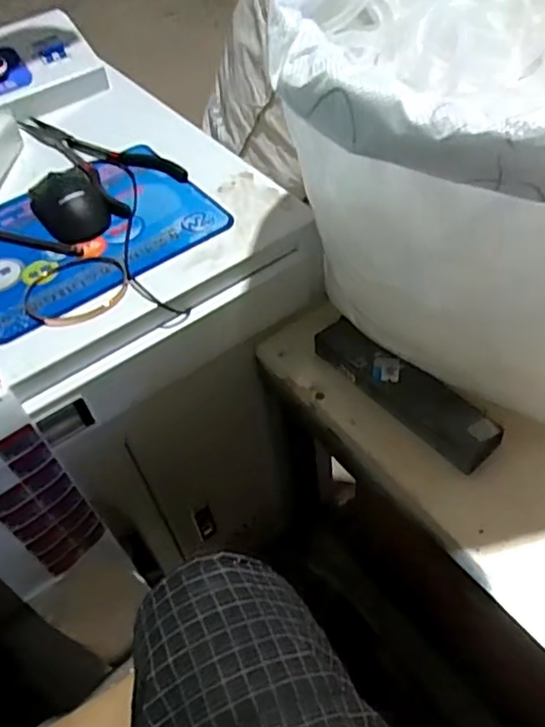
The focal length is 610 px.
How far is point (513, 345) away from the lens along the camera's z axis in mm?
457

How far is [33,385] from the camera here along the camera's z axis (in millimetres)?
519

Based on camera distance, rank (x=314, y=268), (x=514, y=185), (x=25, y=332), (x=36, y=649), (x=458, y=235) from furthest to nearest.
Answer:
(x=36, y=649)
(x=314, y=268)
(x=25, y=332)
(x=458, y=235)
(x=514, y=185)

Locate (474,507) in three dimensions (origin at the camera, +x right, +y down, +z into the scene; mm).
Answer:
(174, 124, 524)

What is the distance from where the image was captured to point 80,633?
719mm

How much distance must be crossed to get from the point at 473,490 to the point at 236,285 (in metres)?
0.286

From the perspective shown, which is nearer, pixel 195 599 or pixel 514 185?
pixel 514 185

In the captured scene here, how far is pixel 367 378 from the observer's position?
593 millimetres

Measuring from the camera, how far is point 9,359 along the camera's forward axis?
20.75 inches

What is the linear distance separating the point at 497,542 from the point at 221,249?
1.186 ft

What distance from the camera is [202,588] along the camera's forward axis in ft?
1.477

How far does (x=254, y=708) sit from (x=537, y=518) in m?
0.283

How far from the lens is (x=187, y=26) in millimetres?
2610

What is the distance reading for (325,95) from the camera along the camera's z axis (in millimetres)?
364

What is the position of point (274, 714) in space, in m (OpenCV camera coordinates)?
(0.001, 0.228, 0.396)

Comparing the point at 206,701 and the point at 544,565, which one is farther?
the point at 544,565

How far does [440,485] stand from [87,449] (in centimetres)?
33.0

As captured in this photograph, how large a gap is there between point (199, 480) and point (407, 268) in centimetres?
42.9

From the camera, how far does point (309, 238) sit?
608 millimetres

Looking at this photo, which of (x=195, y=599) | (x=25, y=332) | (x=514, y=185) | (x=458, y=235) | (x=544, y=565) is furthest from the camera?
(x=25, y=332)

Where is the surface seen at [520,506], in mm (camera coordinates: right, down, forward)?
(214, 123, 525)

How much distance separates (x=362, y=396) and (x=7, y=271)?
36.1cm

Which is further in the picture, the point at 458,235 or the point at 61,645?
the point at 61,645
